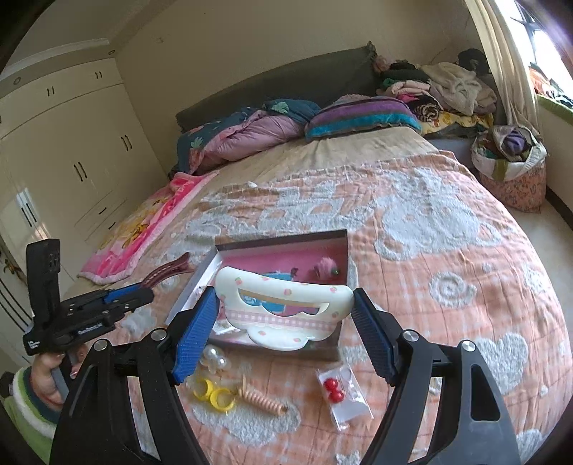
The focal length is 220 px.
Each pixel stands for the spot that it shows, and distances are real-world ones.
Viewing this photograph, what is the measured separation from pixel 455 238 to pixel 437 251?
0.052 m

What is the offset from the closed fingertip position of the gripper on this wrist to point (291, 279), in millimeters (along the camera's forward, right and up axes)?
(247, 10, -40)

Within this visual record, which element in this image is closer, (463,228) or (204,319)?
(204,319)

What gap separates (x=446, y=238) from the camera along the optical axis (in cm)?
31.3

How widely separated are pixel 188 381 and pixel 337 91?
2.049 meters

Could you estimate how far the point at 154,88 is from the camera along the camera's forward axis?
1915mm

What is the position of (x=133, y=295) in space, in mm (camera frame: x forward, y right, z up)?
(191, -164, -66)

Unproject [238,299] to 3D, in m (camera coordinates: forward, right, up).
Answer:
(0.109, -0.024, -0.033)

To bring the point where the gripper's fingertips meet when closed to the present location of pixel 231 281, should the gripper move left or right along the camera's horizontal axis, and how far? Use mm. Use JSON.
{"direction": "left", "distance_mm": 29}

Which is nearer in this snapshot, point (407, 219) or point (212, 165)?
point (407, 219)

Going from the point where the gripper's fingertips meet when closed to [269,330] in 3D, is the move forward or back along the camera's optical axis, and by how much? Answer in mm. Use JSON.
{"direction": "back", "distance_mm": 24}

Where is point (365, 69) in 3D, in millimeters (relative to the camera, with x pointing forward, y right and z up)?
(1396, 689, 1420)

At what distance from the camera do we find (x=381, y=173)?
585 mm

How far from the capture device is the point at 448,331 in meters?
0.201

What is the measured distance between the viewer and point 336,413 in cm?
18.1

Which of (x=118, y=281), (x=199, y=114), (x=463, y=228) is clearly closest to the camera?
(x=463, y=228)

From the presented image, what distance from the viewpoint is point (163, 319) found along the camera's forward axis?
1.283 feet

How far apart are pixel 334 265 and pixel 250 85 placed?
2084 mm

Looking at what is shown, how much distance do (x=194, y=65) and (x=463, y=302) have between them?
277.9 cm

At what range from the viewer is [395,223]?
40.0cm

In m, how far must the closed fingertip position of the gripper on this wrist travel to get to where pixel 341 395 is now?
0.163

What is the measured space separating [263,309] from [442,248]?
340mm

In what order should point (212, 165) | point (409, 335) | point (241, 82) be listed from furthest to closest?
point (241, 82), point (212, 165), point (409, 335)

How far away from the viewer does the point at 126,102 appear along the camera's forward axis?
6.417 feet

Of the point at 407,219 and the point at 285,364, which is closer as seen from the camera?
the point at 285,364

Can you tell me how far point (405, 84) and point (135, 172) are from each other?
2.966 m

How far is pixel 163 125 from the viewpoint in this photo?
7.351ft
